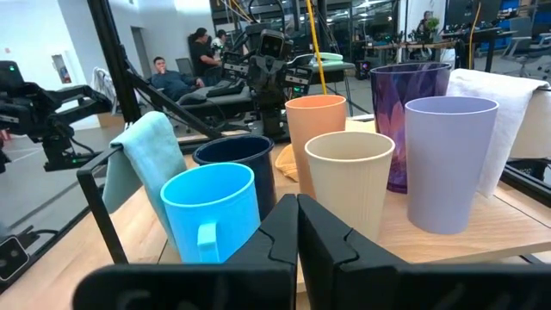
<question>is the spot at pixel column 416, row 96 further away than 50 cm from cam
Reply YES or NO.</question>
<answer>NO</answer>
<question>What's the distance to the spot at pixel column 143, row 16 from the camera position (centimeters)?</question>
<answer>460.9 cm</answer>
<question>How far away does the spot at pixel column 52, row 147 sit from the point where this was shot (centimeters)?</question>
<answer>76.3 cm</answer>
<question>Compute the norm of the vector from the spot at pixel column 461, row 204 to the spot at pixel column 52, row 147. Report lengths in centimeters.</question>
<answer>92.9 cm</answer>
